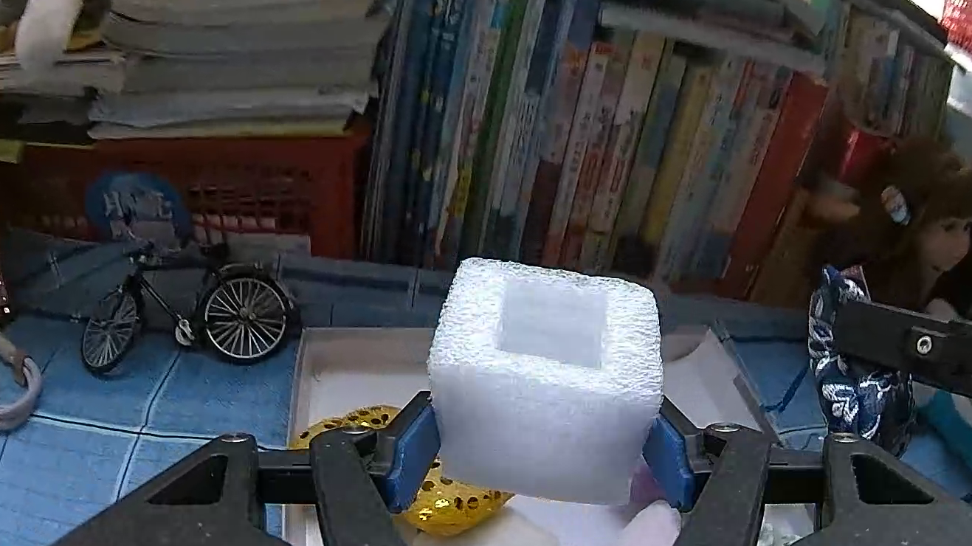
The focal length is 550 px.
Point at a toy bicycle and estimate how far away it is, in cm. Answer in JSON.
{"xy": [186, 315], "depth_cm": 33.1}
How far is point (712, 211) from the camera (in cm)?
49.8
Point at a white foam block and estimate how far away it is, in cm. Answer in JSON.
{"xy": [547, 378], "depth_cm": 12.2}
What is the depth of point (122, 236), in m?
0.35
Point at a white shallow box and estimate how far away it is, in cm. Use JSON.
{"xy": [311, 352], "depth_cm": 33.2}
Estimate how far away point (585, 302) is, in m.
0.14
